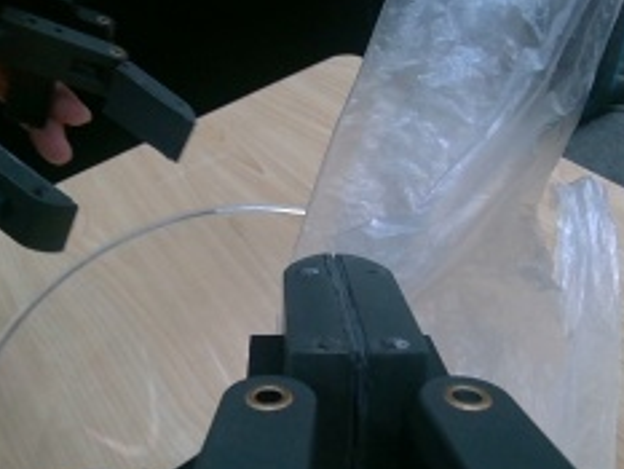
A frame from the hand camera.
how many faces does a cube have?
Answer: a cube has six faces.
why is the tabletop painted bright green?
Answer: it isn't green, it's a light wood colour.
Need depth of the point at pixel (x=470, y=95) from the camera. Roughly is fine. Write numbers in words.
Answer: seventeen centimetres
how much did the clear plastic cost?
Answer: i can't tell what it cost from a photo.
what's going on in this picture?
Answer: a dark gripper with closed jaws is over a light wood table with crinkly clear plastic and a thin curved tube on it, while another gripper and some fingertips show at the upper left.
